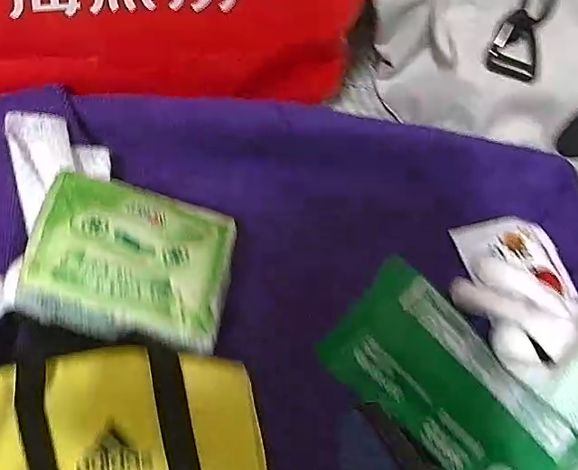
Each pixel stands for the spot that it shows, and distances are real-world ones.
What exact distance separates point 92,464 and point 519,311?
195 millimetres

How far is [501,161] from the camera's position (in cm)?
29.4

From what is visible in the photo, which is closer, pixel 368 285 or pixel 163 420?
pixel 163 420

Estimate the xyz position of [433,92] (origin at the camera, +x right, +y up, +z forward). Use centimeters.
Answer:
(8.4, 7.8, 29.9)

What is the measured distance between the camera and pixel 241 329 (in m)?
0.226

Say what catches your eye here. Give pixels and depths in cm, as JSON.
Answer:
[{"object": "grey Nike bag", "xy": [576, 31], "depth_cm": 26.9}, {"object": "dark green wipes pack", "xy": [450, 392], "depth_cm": 21.8}, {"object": "light green tissue pack", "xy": [129, 266], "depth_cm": 18.8}, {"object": "white glove", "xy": [576, 347], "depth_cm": 22.5}, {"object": "purple towel", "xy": [305, 193], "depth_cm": 27.2}, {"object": "small white sachet", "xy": [513, 252], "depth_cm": 28.5}]

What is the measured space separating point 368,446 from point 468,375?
13.1 centimetres

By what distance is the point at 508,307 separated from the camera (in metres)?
0.247

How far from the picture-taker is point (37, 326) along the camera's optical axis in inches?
6.94

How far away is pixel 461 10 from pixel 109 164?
19.9 centimetres

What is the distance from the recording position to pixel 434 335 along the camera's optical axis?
0.223m

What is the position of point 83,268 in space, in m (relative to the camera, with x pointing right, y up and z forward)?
(-0.069, -0.011, 0.179)

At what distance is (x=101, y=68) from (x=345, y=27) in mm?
116

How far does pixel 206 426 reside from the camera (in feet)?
0.574

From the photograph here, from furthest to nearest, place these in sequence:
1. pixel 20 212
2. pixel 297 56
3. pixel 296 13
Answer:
pixel 297 56
pixel 296 13
pixel 20 212

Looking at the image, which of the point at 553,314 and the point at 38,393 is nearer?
the point at 38,393

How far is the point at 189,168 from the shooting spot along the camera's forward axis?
0.256 m

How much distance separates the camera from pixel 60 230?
182 mm
